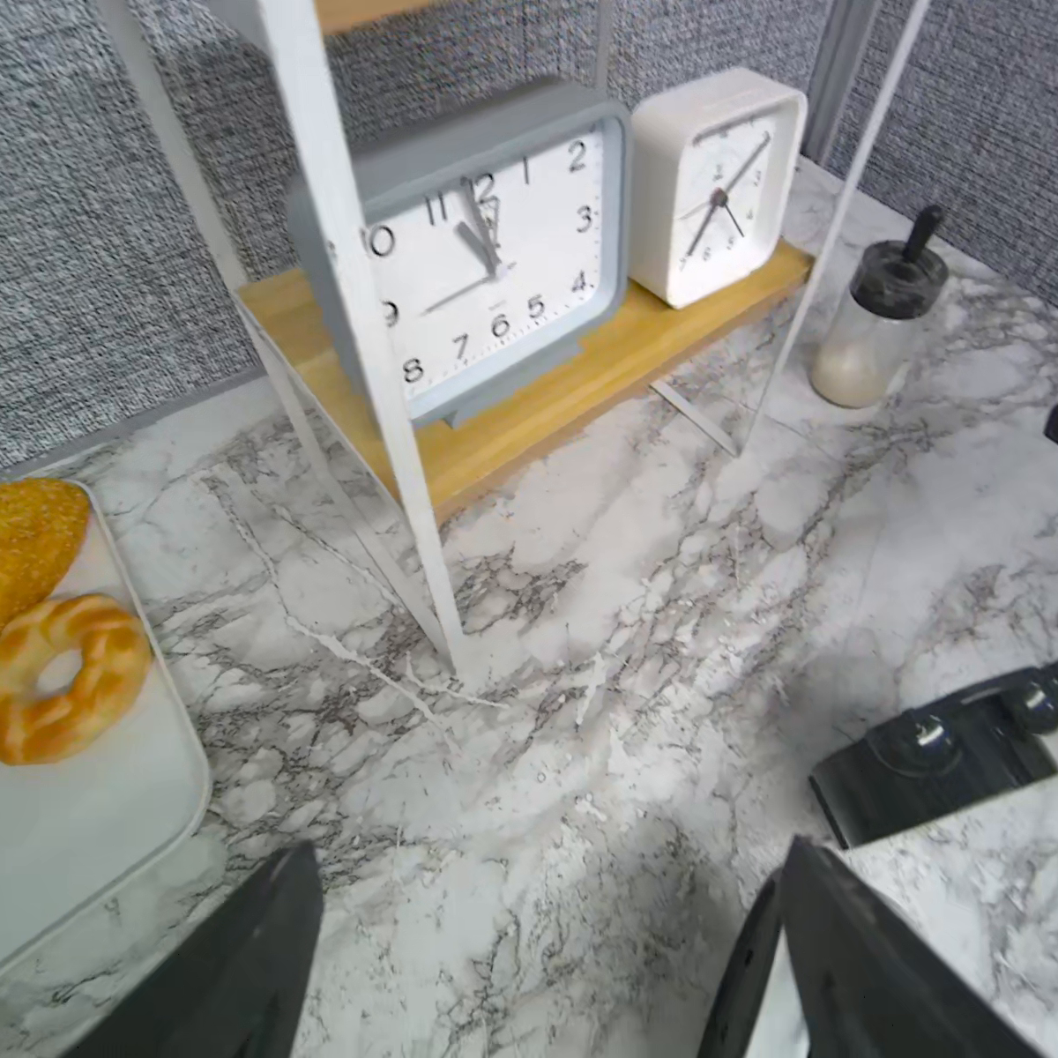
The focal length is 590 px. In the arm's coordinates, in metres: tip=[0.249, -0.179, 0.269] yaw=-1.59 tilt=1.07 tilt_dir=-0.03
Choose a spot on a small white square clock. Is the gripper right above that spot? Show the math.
Small white square clock: at (717, 134)
Going straight down, the gripper lands at: (531, 940)
Gap right in the picture ≈ 0.084 m
Gap up in the picture ≈ 0.285 m
Picture right, in the arm's axes = (cos(yaw), sin(yaw)) = (cos(-1.59), sin(-1.59)) = (-0.019, -1.000)
Picture up, in the arm's axes = (-sin(yaw), cos(yaw)) = (1.000, -0.019)
Move = gap right × picture right + gap up × picture up = 0.084 × (-0.019, -1.000) + 0.285 × (1.000, -0.019) = (0.283, -0.089) m
New position = tip + move = (0.249, -0.179) + (0.283, -0.089) = (0.532, -0.268) m
Distance to move = √(0.283² + (-0.089)²) = 0.297 m
Lined up (within 0.02 m)? 0.297 ≥ 0.02, so no
